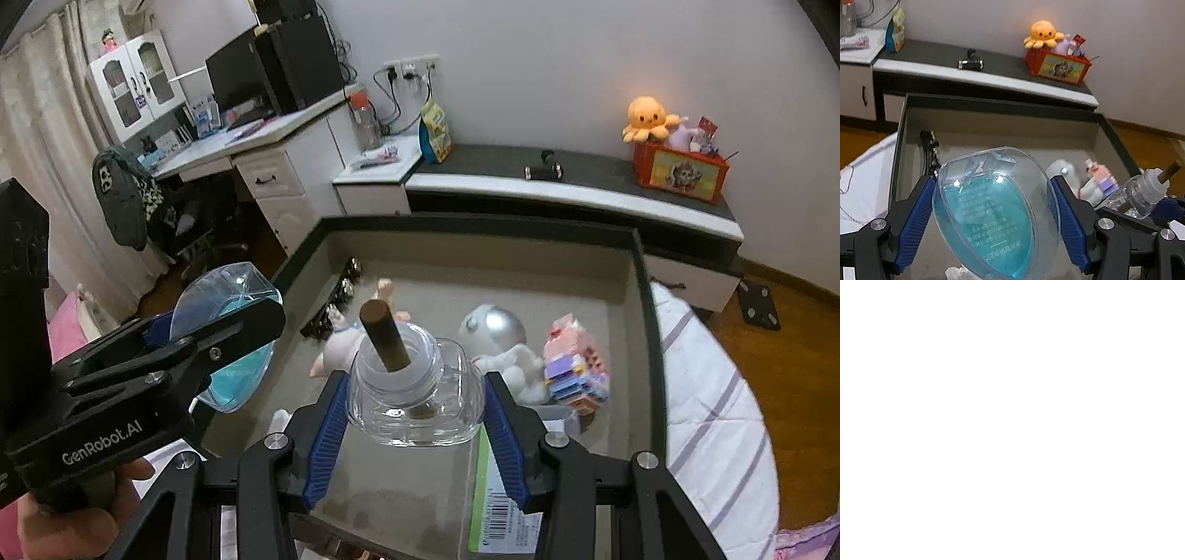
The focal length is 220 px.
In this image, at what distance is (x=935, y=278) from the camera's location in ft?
0.517

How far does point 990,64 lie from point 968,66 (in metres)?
0.166

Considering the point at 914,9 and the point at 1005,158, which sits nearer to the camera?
the point at 1005,158

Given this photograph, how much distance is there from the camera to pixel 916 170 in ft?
0.740

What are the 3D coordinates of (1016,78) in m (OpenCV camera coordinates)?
(0.024, -0.305, 1.102)

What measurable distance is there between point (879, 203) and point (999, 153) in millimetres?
147

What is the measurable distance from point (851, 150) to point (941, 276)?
3.620 feet

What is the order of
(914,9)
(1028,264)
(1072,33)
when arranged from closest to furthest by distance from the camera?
(1028,264) < (914,9) < (1072,33)

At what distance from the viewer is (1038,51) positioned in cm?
112.0

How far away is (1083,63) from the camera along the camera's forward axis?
1.169 meters

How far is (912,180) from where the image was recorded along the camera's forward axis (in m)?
0.215

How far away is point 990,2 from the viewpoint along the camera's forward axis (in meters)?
1.054

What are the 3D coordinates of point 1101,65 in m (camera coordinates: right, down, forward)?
(0.644, -0.510, 1.450)

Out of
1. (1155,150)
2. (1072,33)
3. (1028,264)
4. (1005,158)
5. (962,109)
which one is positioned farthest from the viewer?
(1155,150)

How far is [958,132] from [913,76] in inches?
30.70

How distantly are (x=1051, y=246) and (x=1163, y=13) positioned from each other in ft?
5.900

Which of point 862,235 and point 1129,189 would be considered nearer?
point 862,235

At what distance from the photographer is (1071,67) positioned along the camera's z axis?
1.182m

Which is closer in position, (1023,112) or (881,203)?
(881,203)

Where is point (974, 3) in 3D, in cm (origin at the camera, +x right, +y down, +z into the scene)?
(-19.5, -73.3, 104.2)

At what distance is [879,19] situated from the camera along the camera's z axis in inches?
38.07

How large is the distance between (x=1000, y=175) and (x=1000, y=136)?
0.564 ft

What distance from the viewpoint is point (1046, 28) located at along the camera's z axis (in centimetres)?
105.9
